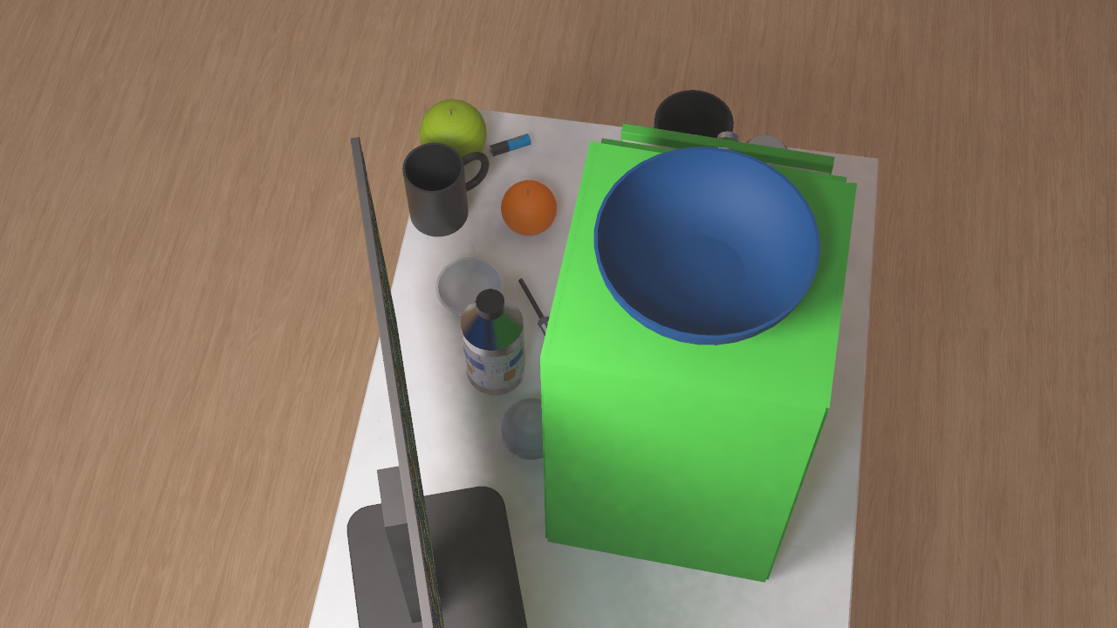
[request] What distance separates the bowl at (466, 283) from the bottle at (493, 343)? Tell me briefly.
[reply] About 0.18 m apart.
[request] What distance separates the spot at (409, 285) from the mug at (435, 175)? Tell me briefly.
[reply] About 0.14 m apart.
[request] What distance separates the spot at (376, 540) from the spot at (511, 546)? Tell me briefly.
[reply] About 0.14 m apart.
[request] What distance separates the spot at (714, 492) from the spot at (158, 512)? Tell me briefly.
[reply] About 1.21 m apart.
